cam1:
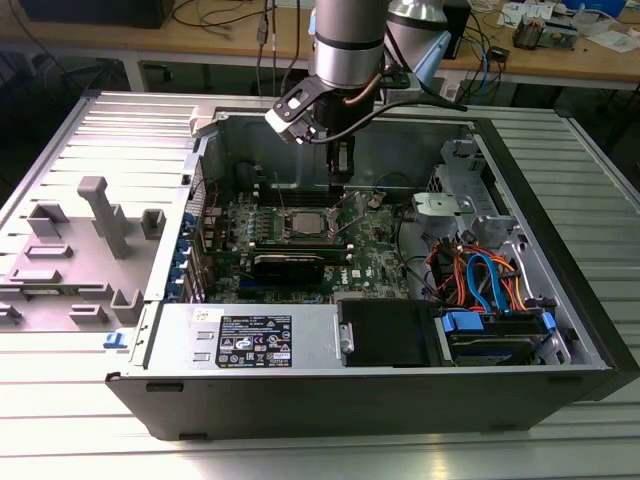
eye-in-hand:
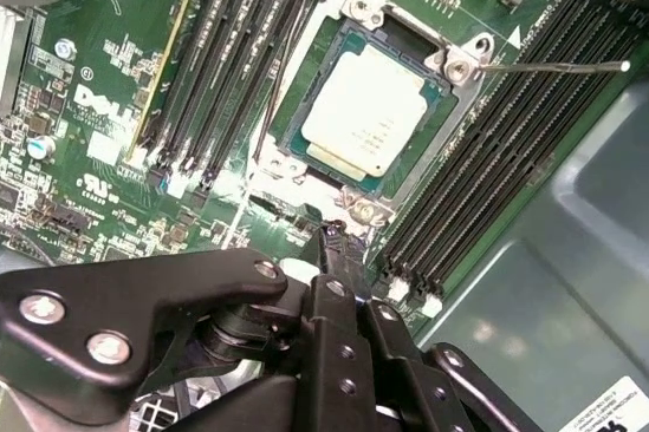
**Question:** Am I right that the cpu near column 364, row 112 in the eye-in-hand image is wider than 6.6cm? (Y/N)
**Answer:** N

